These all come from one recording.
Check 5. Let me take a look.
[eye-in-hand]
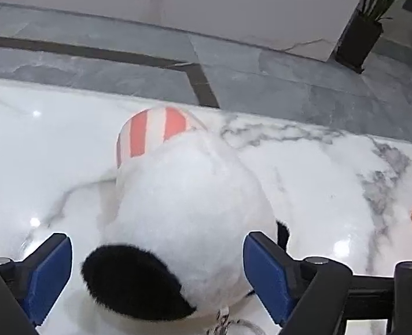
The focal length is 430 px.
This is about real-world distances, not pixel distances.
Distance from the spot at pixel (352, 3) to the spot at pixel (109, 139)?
57.2 inches

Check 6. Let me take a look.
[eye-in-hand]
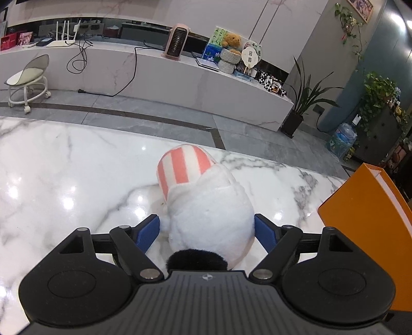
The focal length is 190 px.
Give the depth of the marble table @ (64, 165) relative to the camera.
6.9 inches

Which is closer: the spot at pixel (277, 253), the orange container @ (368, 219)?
the spot at pixel (277, 253)

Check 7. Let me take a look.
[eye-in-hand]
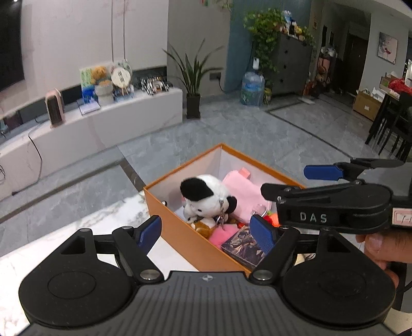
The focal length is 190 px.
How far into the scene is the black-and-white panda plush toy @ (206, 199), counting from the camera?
11.6 inches

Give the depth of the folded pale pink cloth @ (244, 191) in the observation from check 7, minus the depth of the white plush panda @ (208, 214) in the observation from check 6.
10.5 inches

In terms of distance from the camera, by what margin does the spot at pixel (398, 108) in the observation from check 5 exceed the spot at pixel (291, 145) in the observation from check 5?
49.7 inches

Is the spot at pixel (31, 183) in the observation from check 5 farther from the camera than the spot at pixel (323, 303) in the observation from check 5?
yes

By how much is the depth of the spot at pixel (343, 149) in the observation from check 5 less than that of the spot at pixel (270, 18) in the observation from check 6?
25.6 inches

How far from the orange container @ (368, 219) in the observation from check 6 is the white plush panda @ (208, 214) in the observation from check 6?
9.8 inches

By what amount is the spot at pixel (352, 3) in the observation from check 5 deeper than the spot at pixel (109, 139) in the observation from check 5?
46.4 inches

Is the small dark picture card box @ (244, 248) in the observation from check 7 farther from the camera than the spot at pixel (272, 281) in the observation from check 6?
yes

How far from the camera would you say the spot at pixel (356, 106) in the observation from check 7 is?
112.1 inches

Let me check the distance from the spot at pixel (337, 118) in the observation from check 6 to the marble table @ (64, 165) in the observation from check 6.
98.8 inches

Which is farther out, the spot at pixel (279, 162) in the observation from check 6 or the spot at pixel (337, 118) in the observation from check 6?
the spot at pixel (337, 118) in the observation from check 6

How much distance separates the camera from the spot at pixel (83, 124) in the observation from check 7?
41.8 inches

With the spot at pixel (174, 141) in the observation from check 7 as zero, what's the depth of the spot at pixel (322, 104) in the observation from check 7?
52.4 inches

